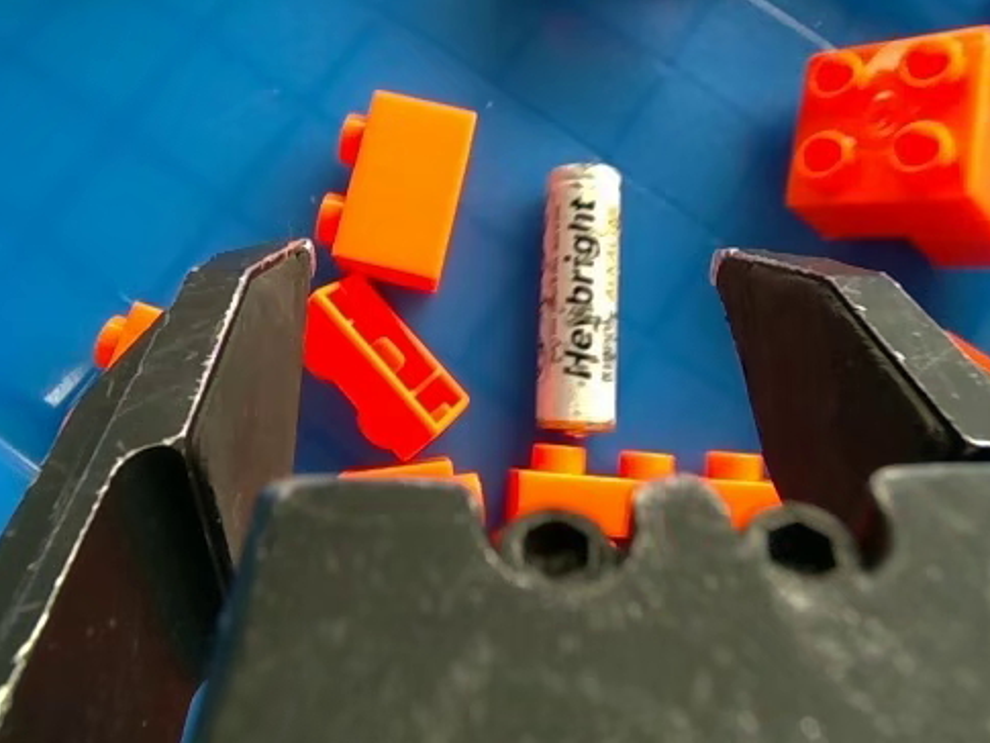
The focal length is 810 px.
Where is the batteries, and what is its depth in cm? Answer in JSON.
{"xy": [582, 296], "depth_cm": 15.3}
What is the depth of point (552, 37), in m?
0.179
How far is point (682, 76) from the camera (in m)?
0.178
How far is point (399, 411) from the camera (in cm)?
14.3
